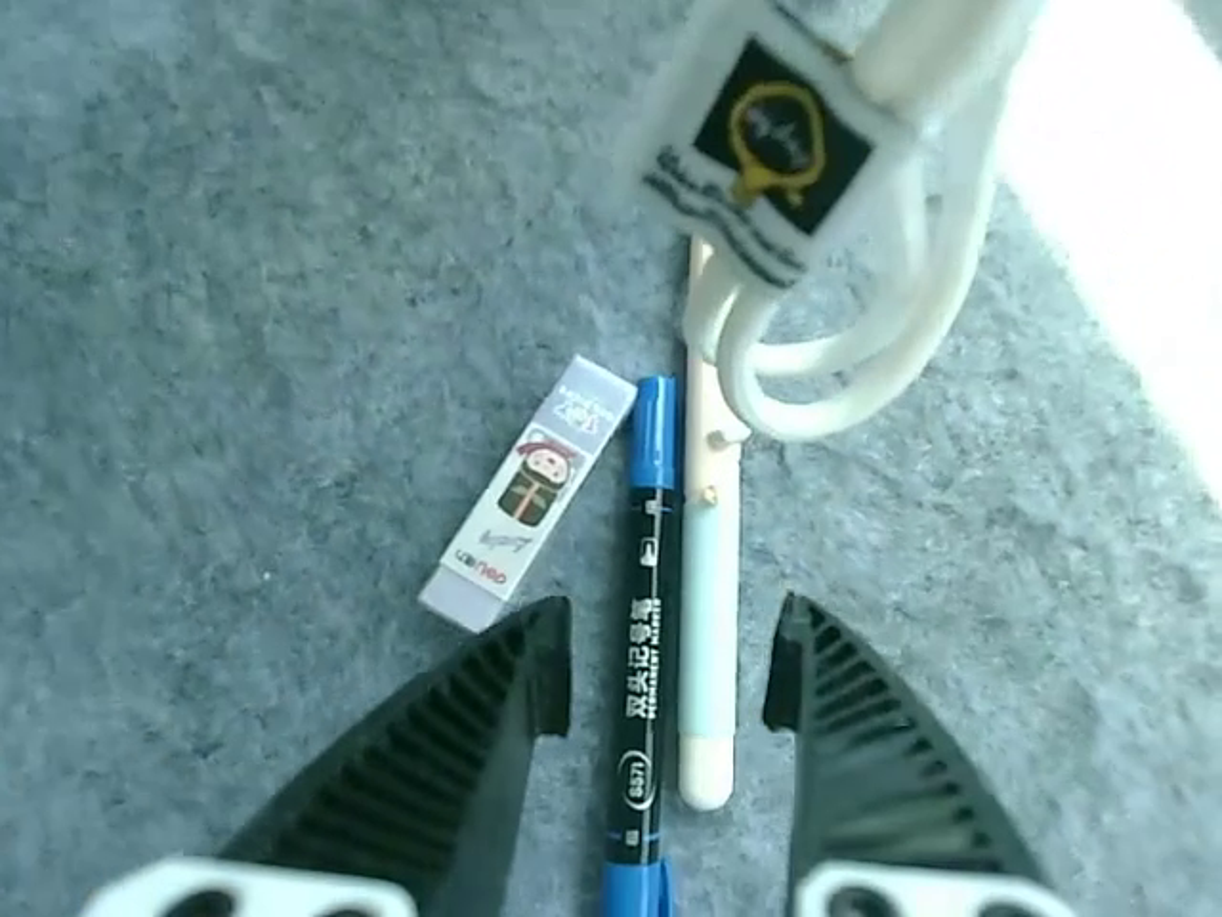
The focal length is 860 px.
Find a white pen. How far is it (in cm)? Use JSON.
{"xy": [705, 633], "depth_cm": 17.9}
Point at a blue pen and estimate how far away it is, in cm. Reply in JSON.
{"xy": [648, 633], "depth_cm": 17.8}
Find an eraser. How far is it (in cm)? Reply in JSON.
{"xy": [529, 493], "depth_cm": 17.5}
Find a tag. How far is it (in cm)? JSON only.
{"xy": [774, 125], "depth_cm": 8.9}
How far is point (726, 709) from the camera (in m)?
0.177
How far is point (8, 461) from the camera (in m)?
0.179
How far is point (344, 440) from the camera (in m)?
0.188
